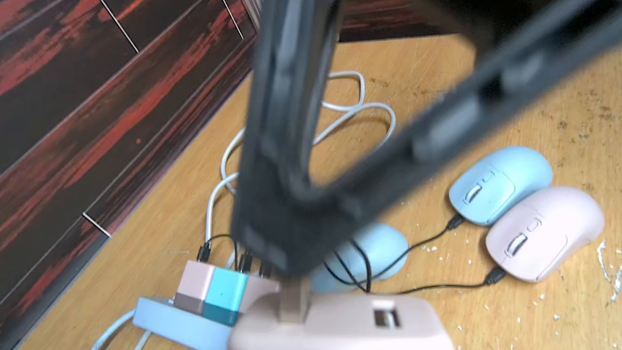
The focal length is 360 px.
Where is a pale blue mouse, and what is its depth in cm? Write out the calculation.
Position in the image: (510, 175)
Edges: (457, 211), (542, 155)
Size in pixels = √((542 − 457)² + (211 − 155)²) = 102 px
Actual size ≈ 9.6 cm
Depth = focal length × actual size ÷ size in pixels = 360 × 9.6 ÷ 102 = 33.9 cm
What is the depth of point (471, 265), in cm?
33.7
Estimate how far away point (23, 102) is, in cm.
46.5
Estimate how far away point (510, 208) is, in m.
0.34
